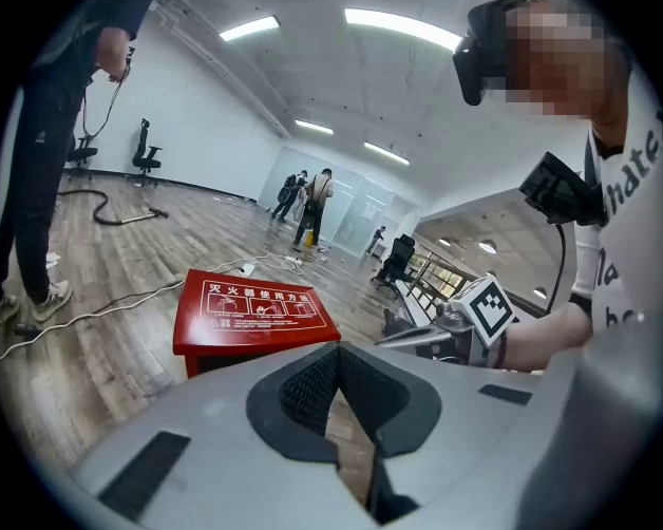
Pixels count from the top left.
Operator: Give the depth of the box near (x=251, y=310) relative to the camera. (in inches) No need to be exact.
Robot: Maybe 12 inches.
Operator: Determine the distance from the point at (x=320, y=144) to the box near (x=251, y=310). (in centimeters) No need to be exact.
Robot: Estimated: 601 centimeters.
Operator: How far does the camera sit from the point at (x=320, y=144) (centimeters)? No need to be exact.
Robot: That's 464 centimeters.
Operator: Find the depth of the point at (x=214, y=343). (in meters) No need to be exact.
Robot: Depth: 0.21 meters.
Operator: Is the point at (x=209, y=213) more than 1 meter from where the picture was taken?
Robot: yes
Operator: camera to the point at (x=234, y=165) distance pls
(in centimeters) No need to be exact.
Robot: Around 393 centimeters.
